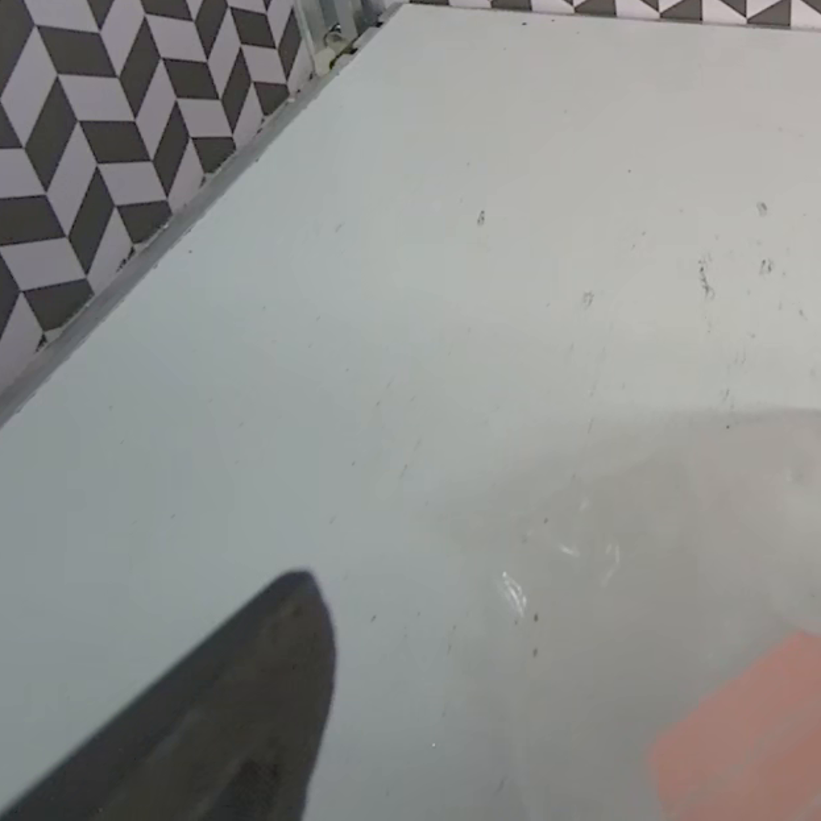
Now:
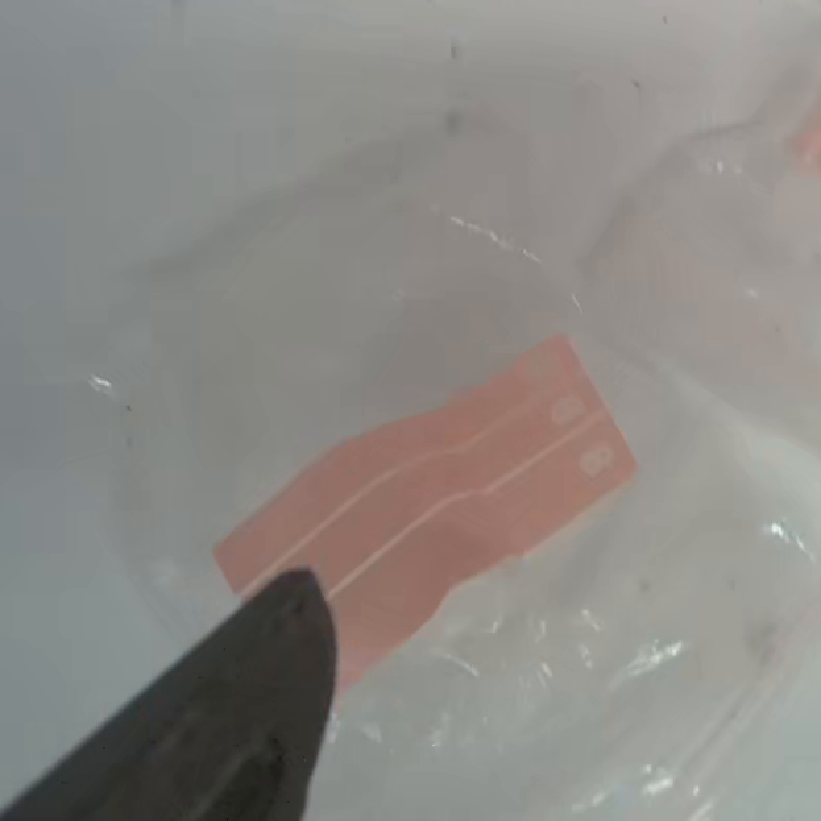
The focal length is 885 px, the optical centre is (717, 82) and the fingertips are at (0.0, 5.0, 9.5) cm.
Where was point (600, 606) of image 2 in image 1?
out of view
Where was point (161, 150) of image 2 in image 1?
[555, 419]
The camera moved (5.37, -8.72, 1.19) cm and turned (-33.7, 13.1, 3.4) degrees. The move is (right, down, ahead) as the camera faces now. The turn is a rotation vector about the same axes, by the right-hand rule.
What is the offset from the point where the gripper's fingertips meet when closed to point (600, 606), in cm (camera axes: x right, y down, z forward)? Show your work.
Same point in image 1: out of view, so can't triangulate
Depth by eye ≈ 22.8 cm
Right of the camera ≈ -3.1 cm
Down from the camera ≈ 12.6 cm
From the fingertips = (right, down, depth) - fingertips = (-3.1, 12.6, 22.8) - (0.0, 5.0, 9.5) = (-3.1, 7.6, 13.3) cm
Is that point where the fingertips would close? no
